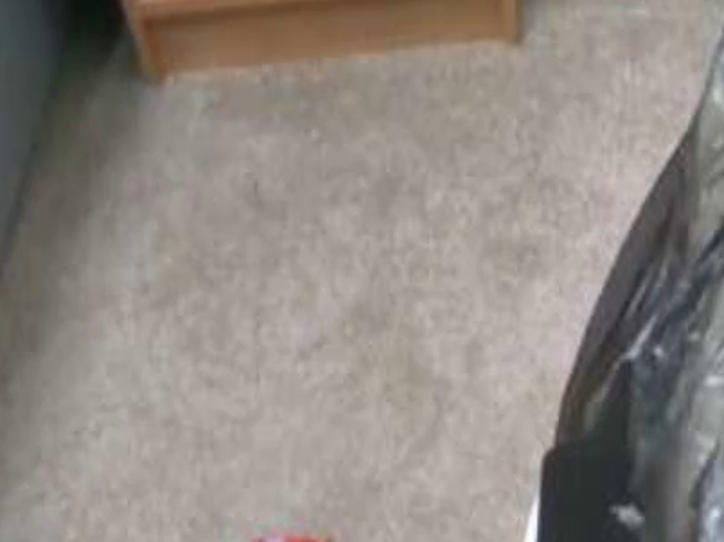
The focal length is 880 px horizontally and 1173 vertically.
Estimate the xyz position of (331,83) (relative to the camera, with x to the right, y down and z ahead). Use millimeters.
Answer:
(-26, -140, 956)

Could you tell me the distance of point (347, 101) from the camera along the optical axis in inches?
36.72

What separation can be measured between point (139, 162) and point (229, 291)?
0.193 metres

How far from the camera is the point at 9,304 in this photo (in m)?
0.831

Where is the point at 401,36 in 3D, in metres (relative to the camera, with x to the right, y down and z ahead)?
(0.046, -0.181, 0.969)

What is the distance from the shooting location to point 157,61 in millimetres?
1012

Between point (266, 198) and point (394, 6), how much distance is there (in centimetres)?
21.8

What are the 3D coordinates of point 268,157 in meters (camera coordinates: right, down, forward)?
(-0.083, -0.078, 0.898)

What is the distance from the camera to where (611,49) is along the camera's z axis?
910mm

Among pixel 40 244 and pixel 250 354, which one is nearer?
pixel 250 354

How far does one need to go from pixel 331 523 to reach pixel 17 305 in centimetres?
35.1

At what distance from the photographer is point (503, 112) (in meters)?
0.876

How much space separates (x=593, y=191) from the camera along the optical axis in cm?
78.1

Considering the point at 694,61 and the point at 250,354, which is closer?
the point at 250,354

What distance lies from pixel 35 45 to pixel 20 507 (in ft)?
1.367

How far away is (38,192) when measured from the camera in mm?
927

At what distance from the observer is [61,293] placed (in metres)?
0.828

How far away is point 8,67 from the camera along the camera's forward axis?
0.916m

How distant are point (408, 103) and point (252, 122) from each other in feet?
0.503

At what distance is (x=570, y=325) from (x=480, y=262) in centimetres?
9.7
